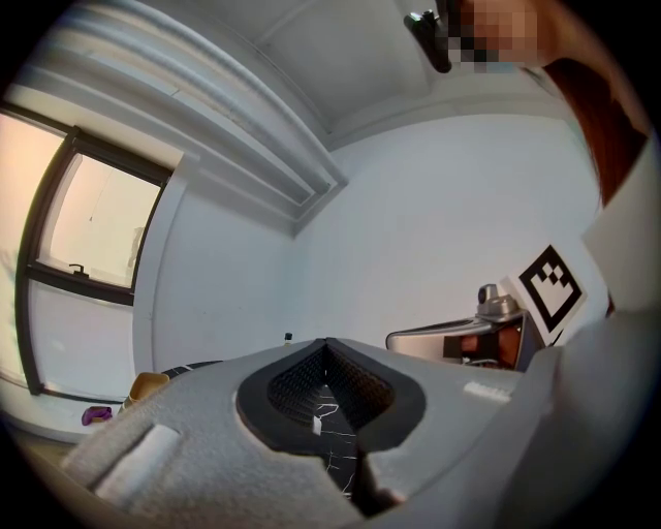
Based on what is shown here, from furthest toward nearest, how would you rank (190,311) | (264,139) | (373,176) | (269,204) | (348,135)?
(348,135), (269,204), (373,176), (264,139), (190,311)

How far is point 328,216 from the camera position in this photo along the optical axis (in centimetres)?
125.1

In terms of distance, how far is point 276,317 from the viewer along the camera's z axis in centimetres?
124.8

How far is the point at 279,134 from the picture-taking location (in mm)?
830

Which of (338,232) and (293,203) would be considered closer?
(338,232)

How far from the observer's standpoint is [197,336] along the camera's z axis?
0.741 metres

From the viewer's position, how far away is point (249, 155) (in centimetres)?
97.0

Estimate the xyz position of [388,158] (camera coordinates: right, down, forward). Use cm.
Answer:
(46.5, -82.2, 105.1)

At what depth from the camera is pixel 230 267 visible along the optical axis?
0.960 meters

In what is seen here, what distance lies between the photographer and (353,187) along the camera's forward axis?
3.864ft

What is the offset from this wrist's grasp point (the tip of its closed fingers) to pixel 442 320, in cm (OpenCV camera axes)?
(55.6, 23.7, 54.5)

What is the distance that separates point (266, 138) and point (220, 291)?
1043 millimetres

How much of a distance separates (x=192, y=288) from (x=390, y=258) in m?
1.204

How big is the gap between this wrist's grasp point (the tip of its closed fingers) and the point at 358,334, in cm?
88.3

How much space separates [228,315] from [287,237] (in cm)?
80.6

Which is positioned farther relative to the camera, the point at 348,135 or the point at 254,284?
the point at 348,135

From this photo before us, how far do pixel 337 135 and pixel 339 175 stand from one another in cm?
107.7

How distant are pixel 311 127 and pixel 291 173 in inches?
35.06

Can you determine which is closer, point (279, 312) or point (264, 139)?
point (264, 139)

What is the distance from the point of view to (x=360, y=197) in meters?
1.114

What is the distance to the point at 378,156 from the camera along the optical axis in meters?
1.109

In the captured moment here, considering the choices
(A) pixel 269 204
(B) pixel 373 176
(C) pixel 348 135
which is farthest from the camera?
(C) pixel 348 135

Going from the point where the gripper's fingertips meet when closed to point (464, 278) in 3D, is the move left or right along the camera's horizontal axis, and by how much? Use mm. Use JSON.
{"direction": "right", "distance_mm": 668}

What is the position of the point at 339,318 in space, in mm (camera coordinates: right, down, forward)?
(63, 367, 987)

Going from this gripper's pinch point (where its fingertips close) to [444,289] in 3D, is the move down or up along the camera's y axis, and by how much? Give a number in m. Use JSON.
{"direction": "down", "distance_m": 0.085}

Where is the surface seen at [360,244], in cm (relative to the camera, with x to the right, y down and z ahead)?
(20.9, -12.4, 102.7)

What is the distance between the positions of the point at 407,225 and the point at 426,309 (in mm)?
494
